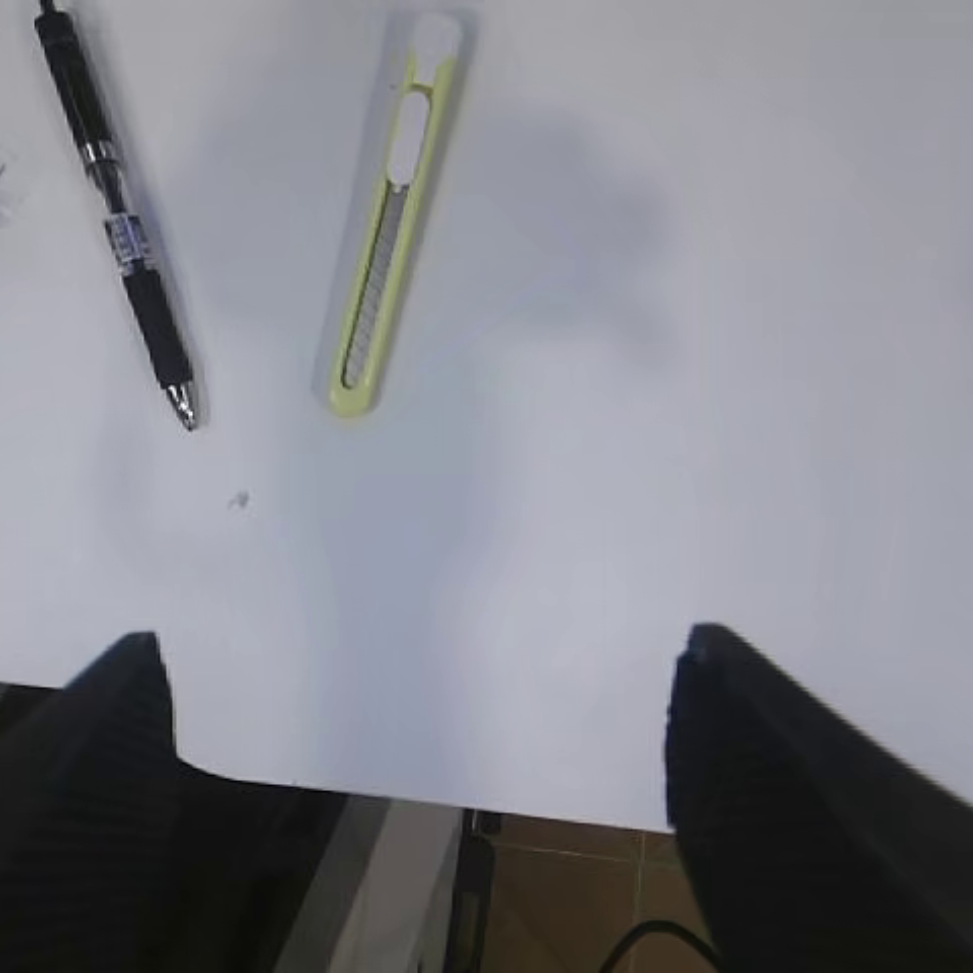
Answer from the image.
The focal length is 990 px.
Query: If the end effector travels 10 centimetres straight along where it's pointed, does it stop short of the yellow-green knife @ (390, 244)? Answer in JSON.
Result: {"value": true}
